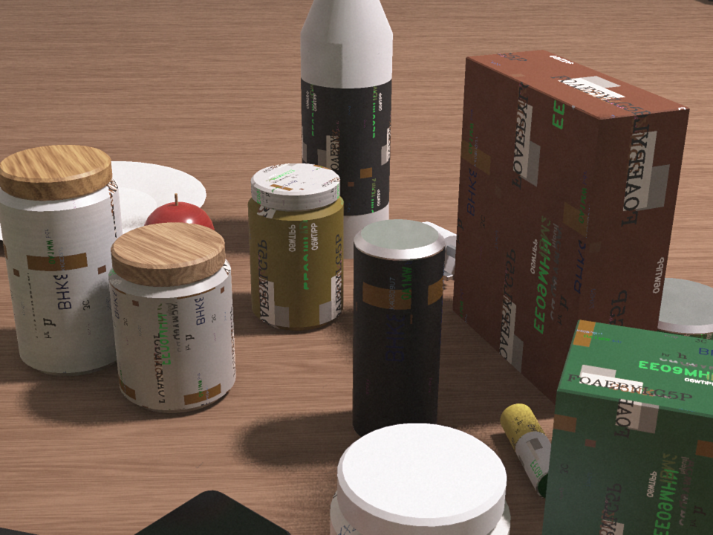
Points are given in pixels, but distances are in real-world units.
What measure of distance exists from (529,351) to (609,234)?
0.115 meters

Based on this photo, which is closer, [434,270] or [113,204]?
[434,270]

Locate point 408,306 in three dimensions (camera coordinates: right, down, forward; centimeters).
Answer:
(3.0, 2.2, 58.4)

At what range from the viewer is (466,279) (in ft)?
2.522

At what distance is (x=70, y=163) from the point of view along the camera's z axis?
67.0 centimetres

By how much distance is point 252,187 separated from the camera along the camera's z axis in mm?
738

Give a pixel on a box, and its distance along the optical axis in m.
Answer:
(561, 205), 0.632 m

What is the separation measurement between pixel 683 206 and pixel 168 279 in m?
0.585

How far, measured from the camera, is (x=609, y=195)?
606 millimetres

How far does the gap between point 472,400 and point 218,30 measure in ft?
3.953

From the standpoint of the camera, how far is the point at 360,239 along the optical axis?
0.588 metres

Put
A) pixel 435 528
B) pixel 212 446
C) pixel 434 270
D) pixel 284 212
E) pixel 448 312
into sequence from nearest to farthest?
pixel 435 528 → pixel 434 270 → pixel 212 446 → pixel 284 212 → pixel 448 312

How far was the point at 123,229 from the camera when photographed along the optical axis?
0.927m

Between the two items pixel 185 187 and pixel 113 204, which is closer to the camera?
pixel 113 204

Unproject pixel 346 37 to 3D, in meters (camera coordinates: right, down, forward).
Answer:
(-0.008, -0.181, 0.809)

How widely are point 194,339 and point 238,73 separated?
89.4 centimetres

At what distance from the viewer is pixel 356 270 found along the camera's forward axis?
23.31 inches

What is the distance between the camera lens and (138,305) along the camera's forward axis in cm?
62.8
